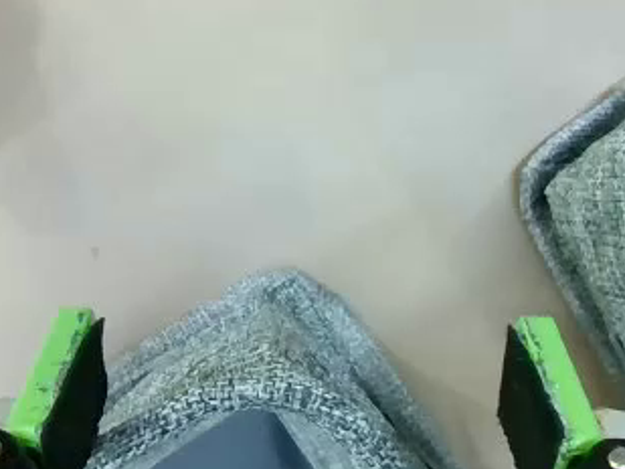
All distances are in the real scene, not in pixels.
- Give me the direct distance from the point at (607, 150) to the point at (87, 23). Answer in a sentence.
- The distance from the point at (607, 150) to the point at (87, 23) is 0.187 m.
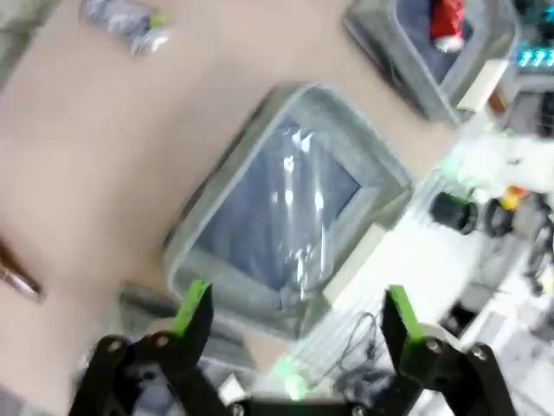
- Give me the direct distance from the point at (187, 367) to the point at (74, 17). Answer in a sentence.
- The distance from the point at (187, 367) to the point at (74, 17) is 0.416 m.
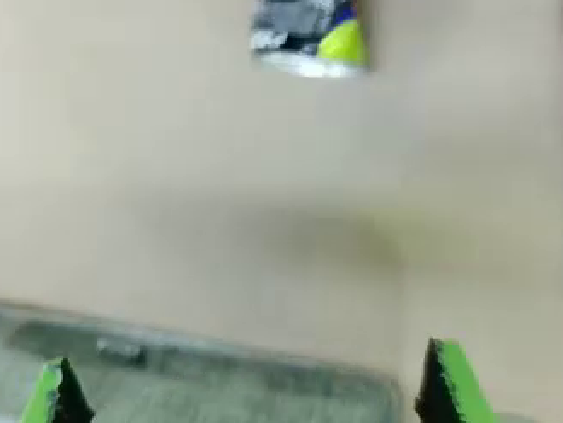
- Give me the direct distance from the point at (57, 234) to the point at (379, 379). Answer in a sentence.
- The distance from the point at (57, 234) to the point at (379, 379) is 0.202 m.
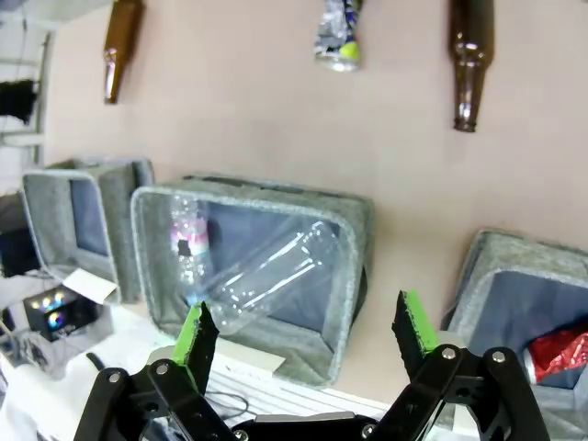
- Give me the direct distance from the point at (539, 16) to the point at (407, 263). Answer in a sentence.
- The distance from the point at (539, 16) to the point at (407, 263) is 0.367 m.
